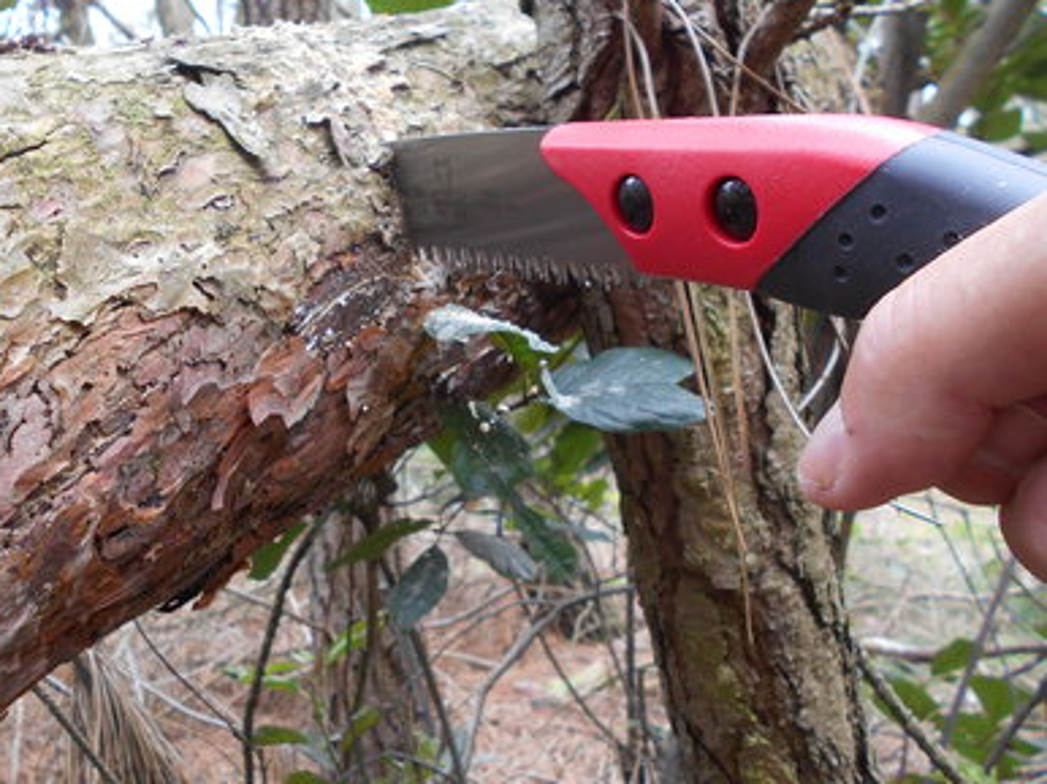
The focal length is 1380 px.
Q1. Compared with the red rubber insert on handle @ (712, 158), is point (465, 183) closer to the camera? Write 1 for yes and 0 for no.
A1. 0

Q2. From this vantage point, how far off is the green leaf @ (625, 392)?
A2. 29.0 cm

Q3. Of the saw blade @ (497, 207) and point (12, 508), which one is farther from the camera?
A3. the saw blade @ (497, 207)

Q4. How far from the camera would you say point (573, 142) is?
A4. 28.5 cm

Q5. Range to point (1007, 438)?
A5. 21.4 cm

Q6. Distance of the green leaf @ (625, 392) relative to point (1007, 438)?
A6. 8.8 cm

